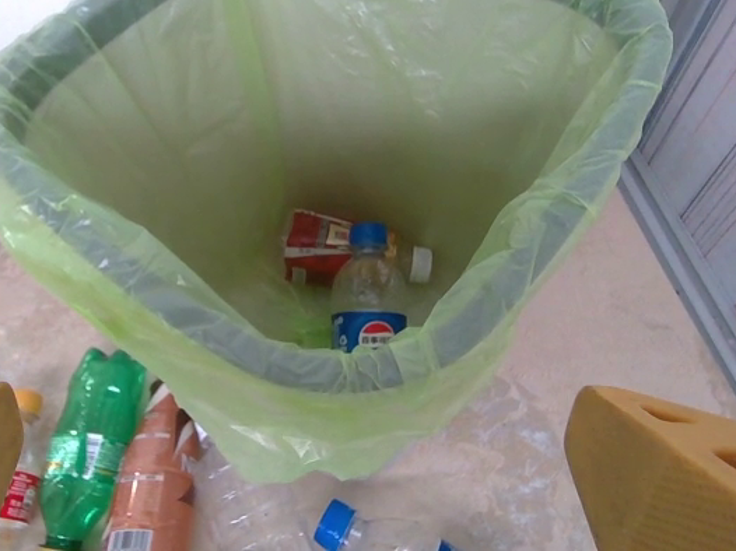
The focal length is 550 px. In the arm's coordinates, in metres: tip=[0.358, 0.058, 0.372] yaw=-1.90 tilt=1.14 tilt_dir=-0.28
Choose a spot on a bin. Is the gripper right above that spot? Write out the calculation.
Bin: at (69, 34)
Going straight down, the gripper lands: below the image
Error right in the image ≈ -0.118 m
Error up in the image ≈ 0.205 m
Image right, in the arm's axes = (cos(yaw), sin(yaw)) = (cos(-1.90), sin(-1.90)) = (-0.323, -0.946)
Image up, in the arm's axes = (-sin(yaw), cos(yaw)) = (0.946, -0.323)
Move = error right × image right + error up × image up = -0.118 × (-0.323, -0.946) + 0.205 × (0.946, -0.323) = (0.232, 0.045) m
New position = tip + move = (0.358, 0.058) + (0.232, 0.045) = (0.590, 0.103) m
Distance to move = √(0.232² + 0.045²) = 0.236 m
Lined up (within 0.02 m)? 0.236 ≥ 0.02, so no
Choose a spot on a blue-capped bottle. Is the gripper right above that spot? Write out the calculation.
Blue-capped bottle: at (370, 291)
Going straight down, the gripper lands: below the image
Error right in the image ≈ 0.023 m
Error up in the image ≈ 0.175 m
Image right, in the arm's axes = (cos(yaw), sin(yaw)) = (cos(-1.90), sin(-1.90)) = (-0.323, -0.946)
Image up, in the arm's axes = (-sin(yaw), cos(yaw)) = (0.946, -0.323)
Move = error right × image right + error up × image up = 0.023 × (-0.323, -0.946) + 0.175 × (0.946, -0.323) = (0.158, -0.078) m
New position = tip + move = (0.358, 0.058) + (0.158, -0.078) = (0.516, -0.020) m
Distance to move = √(0.158² + (-0.078)²) = 0.176 m
Lined up (within 0.02 m)? 0.176 ≥ 0.02, so no
